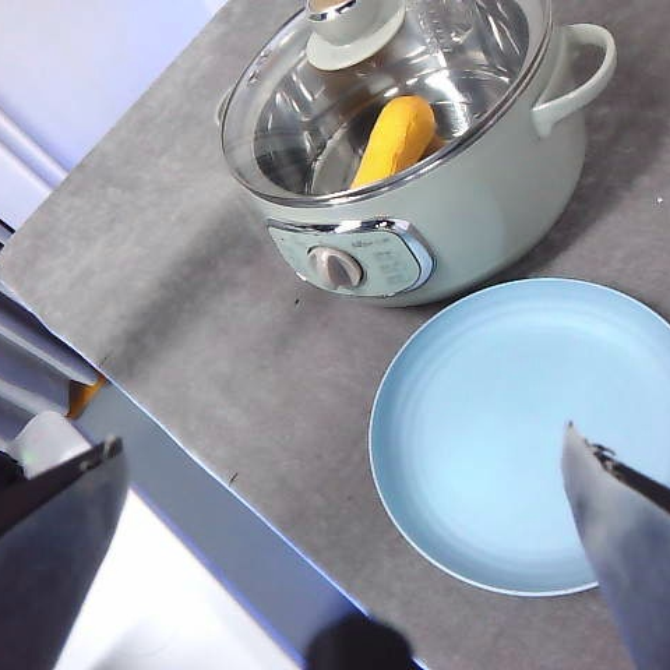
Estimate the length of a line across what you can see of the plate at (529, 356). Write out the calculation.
Real size ≈ 19.8 cm
Edges: (409, 539), (665, 321)
Size in pixels = √((665 − 409)² + (539 − 321)²) = 336 px
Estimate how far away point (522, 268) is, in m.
0.46
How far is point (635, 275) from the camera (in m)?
0.42
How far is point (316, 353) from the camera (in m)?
0.51
